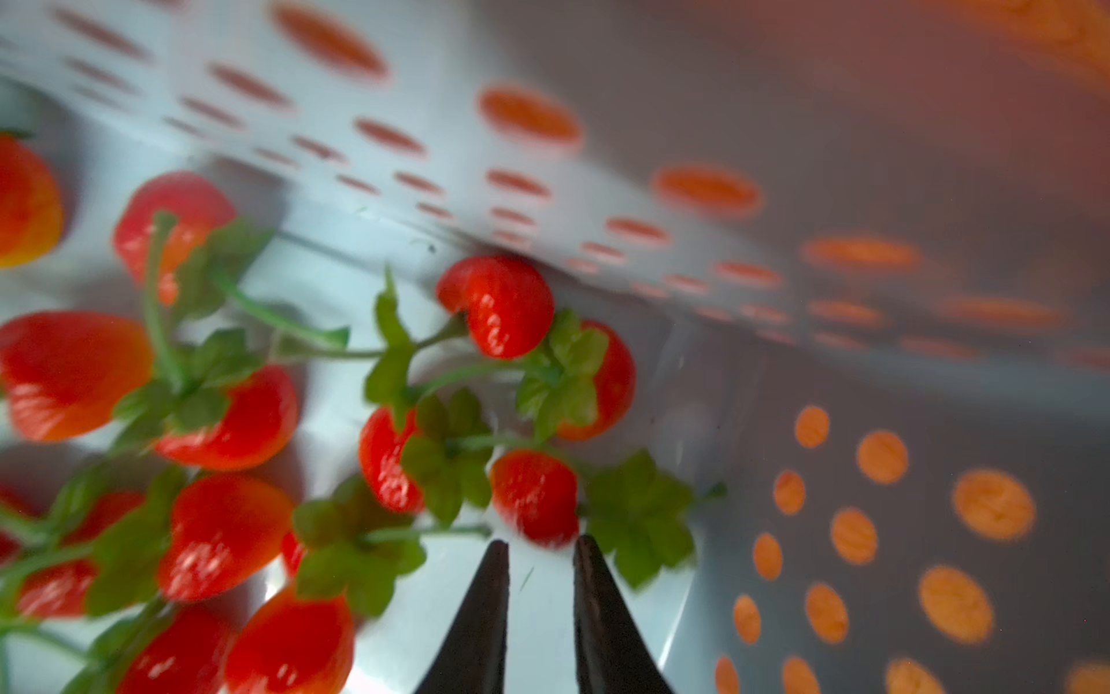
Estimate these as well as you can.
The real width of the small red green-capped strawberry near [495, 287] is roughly 2.6 cm.
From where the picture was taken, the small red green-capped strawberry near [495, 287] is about 9.1 cm away.
